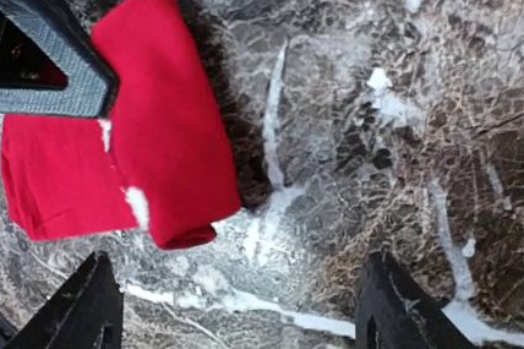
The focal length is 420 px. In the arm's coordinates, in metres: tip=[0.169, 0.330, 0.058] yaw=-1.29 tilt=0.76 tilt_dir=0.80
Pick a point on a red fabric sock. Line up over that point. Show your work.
Red fabric sock: at (169, 157)
Spot straight below the gripper: (308, 219)
Offset right in the image ~ -0.035 m
Offset up in the image ~ 0.018 m
Image right, in the arm's axes = (cos(yaw), sin(yaw)) = (cos(-1.29), sin(-1.29)) = (0.277, -0.961)
Image up, in the arm's axes = (-sin(yaw), cos(yaw)) = (0.961, 0.277)
Move = offset right * image right + offset up * image up = -0.035 * (0.277, -0.961) + 0.018 * (0.961, 0.277) = (0.008, 0.039) m
New position = tip + move = (0.169, 0.330) + (0.008, 0.039) = (0.177, 0.369) m
Distance to move = sqrt(0.008**2 + 0.039**2) = 0.040 m
Lined up before the move (within 0.02 m)? 0.040 >= 0.02, so no
